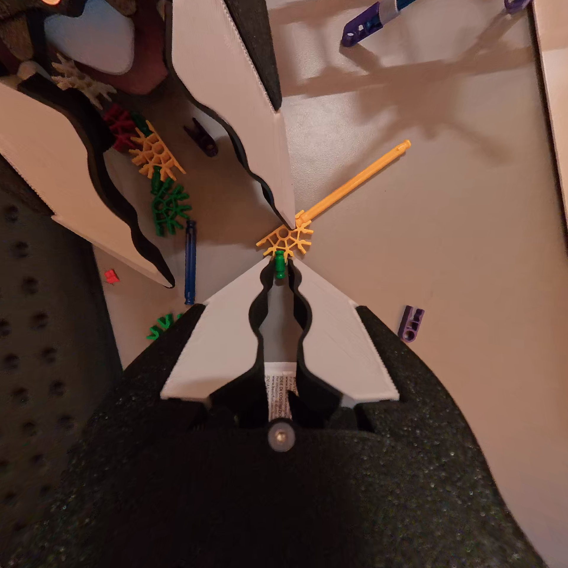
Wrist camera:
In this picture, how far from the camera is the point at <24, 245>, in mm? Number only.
141
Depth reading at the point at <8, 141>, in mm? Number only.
76
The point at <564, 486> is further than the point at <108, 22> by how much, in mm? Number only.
85
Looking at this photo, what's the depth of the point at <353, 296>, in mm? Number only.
161
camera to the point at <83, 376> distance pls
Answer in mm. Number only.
148
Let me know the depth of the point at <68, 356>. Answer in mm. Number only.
146
